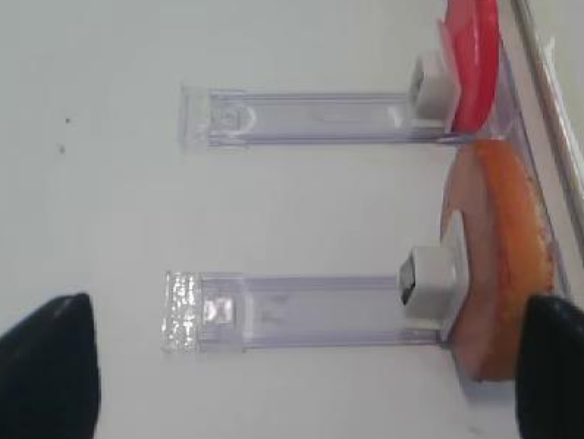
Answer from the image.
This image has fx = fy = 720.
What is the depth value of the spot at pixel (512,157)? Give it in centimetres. Roughly 27 centimetres from the viewpoint.
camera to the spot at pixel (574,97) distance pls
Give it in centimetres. About 41 centimetres from the camera.
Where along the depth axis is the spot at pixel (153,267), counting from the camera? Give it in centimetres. Roughly 35 centimetres from the viewpoint.
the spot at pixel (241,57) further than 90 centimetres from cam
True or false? False.
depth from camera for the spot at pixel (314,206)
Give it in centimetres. Its depth is about 37 centimetres.
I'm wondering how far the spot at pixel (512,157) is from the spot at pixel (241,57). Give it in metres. Approximately 0.20 metres.
